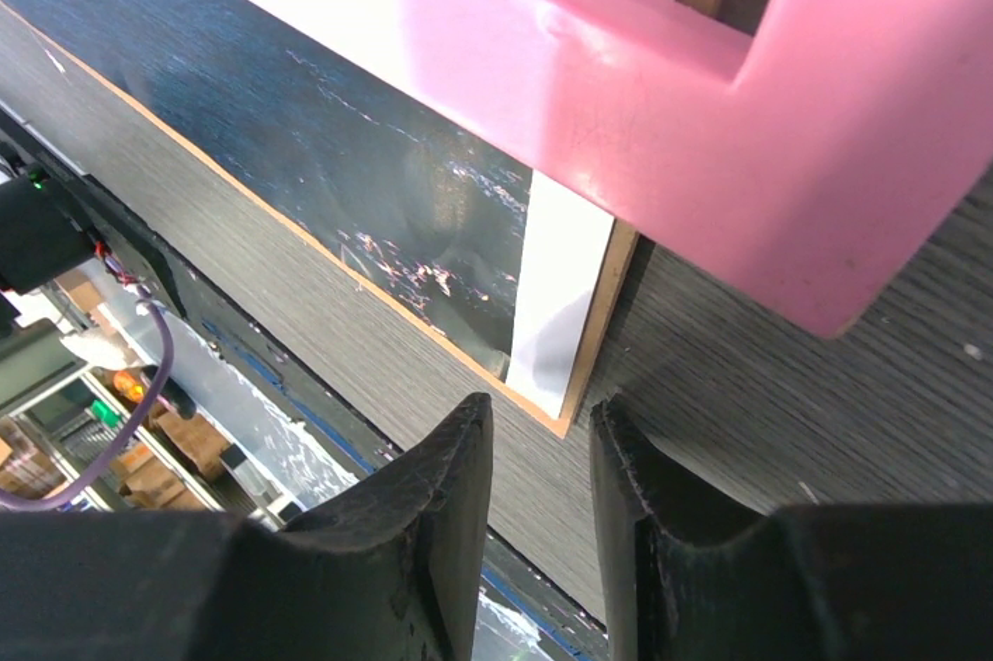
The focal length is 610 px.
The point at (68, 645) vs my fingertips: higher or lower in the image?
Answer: Lower
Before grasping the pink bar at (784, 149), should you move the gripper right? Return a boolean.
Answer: True
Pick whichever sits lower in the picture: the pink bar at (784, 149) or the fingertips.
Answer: The fingertips
